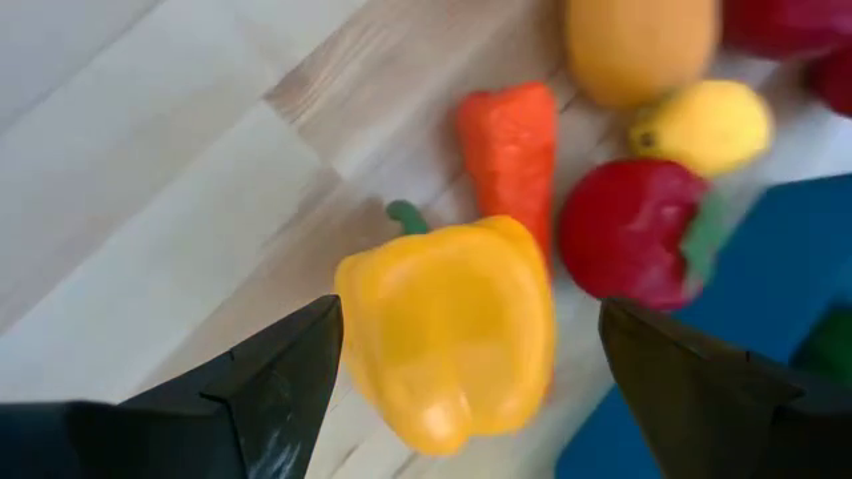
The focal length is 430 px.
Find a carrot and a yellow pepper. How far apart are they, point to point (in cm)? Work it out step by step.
Carrot: pixel (507, 144), depth ≈ 17.0 cm
Yellow pepper: pixel (450, 326), depth ≈ 12.8 cm
Gap in the image plane ≈ 6.8 cm
Depth gap = 17.0 - 12.8 = 4.2 cm
Total distance = sqrt(gap in the image plane^2 + depth gap^2) = sqrt(6.8^2 + 4.2^2) = 8.0 cm
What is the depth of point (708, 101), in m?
0.193
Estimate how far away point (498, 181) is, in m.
0.176
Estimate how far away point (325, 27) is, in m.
0.168
